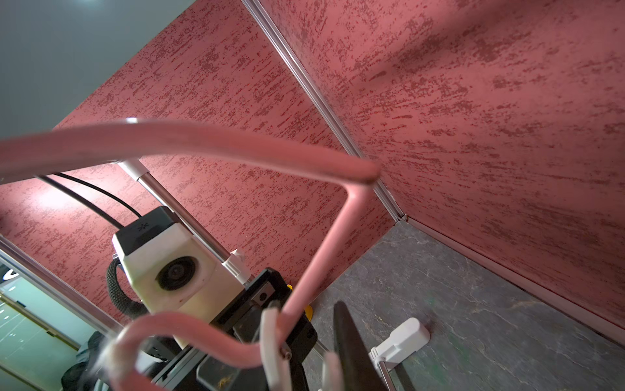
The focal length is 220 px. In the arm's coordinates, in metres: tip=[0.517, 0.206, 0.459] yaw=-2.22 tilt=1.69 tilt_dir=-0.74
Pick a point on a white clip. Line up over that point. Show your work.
White clip: pixel (274, 363)
Where the gripper would land: (310, 316)
Gap right in the image ≈ -0.004 m
Gap up in the image ≈ -0.026 m
Image right, in the arm's axes = (cos(yaw), sin(yaw)) = (cos(-2.22), sin(-2.22)) = (-0.605, -0.797)
Image up, in the arm's axes = (-sin(yaw), cos(yaw)) = (0.797, -0.605)
Move = gap right * image right + gap up * image up = -0.004 * (-0.605, -0.797) + (-0.026) * (0.797, -0.605) = (-0.018, 0.019) m
New position = tip + move = (0.517, 0.206) + (-0.018, 0.019) = (0.499, 0.225) m
Length of the move = sqrt((-0.018)^2 + 0.019^2) = 0.026 m
Lined up already (within 0.02 m)? 0.026 >= 0.02, so no
